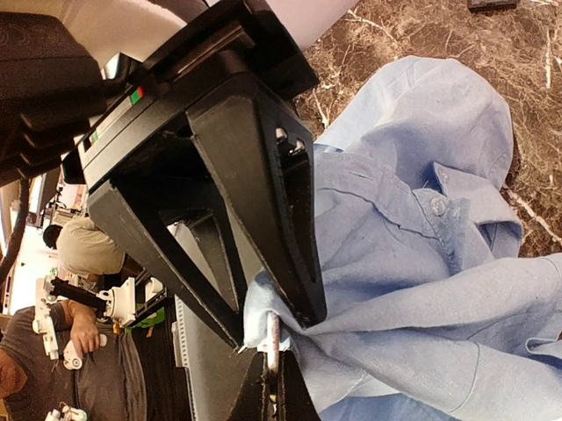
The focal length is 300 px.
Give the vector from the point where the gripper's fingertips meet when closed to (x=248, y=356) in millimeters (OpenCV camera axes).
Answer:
(-42, 193, 373)

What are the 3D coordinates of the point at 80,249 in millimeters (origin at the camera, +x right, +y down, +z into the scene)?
(-1302, 259, 1741)

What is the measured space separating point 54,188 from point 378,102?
0.918 meters

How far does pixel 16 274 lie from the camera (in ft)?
7.229

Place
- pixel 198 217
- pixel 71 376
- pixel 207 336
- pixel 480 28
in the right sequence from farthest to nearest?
pixel 71 376, pixel 207 336, pixel 480 28, pixel 198 217

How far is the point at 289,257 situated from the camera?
0.085 metres

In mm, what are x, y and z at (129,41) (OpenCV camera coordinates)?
(-41, -48, 70)

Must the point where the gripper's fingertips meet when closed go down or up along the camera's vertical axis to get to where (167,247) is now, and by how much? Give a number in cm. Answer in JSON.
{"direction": "up", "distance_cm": 4.0}

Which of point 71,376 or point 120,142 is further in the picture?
point 71,376

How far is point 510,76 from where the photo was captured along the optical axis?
0.796ft

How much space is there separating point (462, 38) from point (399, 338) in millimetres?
390

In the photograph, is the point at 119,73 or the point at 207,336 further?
the point at 207,336

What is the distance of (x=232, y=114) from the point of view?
7.2 centimetres

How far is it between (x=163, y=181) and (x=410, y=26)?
1.440 ft

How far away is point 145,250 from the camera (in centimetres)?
9.4

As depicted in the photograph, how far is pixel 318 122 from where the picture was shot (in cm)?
46.8

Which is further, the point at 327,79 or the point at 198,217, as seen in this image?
the point at 327,79

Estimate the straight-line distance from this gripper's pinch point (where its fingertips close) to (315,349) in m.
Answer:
0.016

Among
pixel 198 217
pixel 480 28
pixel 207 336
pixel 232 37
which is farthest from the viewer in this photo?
pixel 207 336

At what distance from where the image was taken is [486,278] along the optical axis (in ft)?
0.358

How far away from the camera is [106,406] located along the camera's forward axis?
2.233ft

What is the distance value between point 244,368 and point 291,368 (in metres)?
0.450

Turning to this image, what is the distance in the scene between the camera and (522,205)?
8.77 inches

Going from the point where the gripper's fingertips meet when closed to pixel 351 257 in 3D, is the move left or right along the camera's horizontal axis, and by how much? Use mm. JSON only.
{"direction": "right", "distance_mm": 37}

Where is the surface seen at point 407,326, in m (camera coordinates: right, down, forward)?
(0.052, 0.044, 0.102)

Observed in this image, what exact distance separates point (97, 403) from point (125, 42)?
99.4cm

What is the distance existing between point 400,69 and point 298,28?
270 millimetres
